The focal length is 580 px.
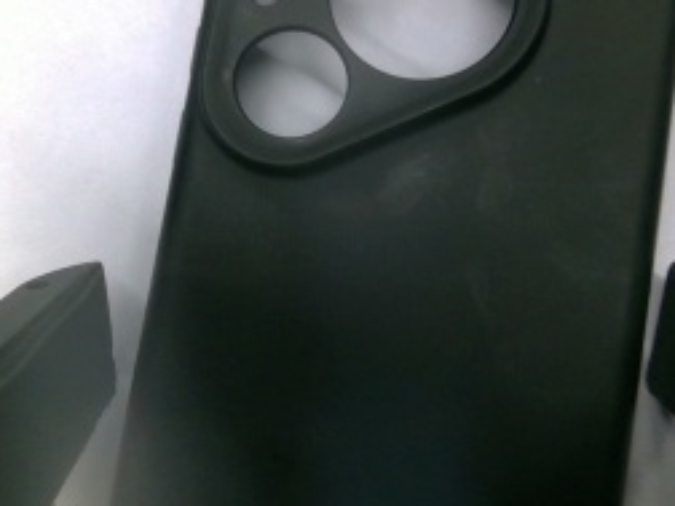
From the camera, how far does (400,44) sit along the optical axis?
10.3 centimetres

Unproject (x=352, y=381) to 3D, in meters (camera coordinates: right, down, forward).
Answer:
(0.002, 0.018, 0.081)

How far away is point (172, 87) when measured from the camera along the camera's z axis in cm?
10.7

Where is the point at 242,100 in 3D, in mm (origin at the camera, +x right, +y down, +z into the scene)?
(-16, -26, 100)

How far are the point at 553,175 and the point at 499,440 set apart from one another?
4.0cm

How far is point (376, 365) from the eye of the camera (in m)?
0.08

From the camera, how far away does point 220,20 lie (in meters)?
0.10

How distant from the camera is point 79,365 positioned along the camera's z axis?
79mm

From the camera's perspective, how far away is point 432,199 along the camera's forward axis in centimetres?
8.1

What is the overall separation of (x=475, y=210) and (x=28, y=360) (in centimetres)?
5.9

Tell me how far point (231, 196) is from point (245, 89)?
2.5cm

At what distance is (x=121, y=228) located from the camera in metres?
0.11

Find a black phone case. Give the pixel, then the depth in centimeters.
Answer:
(403, 330), 8.1 centimeters

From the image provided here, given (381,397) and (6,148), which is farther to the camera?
(6,148)

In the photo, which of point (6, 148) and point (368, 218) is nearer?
point (368, 218)

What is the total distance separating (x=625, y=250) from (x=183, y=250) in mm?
62

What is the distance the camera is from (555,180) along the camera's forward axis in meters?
0.09

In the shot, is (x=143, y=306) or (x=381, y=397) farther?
(x=143, y=306)
